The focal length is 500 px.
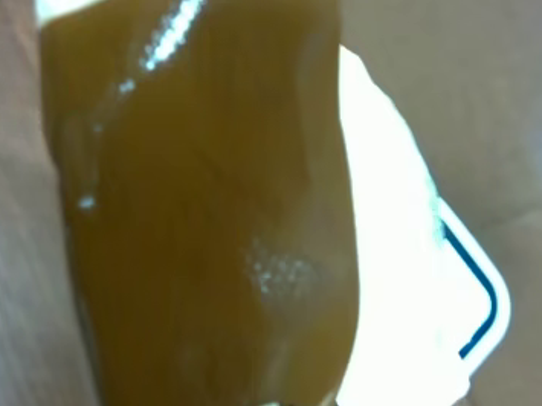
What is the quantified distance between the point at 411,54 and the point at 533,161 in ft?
0.298

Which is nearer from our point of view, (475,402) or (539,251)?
(539,251)

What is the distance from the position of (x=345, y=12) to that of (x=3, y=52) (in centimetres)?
19.8

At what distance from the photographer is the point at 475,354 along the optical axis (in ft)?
0.719

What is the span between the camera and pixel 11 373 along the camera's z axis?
20.8 cm

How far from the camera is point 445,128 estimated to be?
10.97 inches

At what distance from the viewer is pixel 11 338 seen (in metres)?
0.212

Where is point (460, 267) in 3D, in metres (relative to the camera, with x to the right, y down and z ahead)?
(0.088, 0.030, 0.227)

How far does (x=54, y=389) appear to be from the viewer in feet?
0.697

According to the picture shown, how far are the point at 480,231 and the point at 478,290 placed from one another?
2.41 inches

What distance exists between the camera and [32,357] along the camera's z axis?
213mm

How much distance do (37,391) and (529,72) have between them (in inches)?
10.44

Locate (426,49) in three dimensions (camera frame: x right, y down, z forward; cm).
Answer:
(8.7, -8.5, 27.4)

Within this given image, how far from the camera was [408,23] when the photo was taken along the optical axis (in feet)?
0.914

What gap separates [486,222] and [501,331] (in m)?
0.070

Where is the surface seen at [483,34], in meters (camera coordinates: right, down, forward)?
(0.107, -0.085, 0.247)

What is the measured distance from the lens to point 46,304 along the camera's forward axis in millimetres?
223

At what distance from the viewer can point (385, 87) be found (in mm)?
305
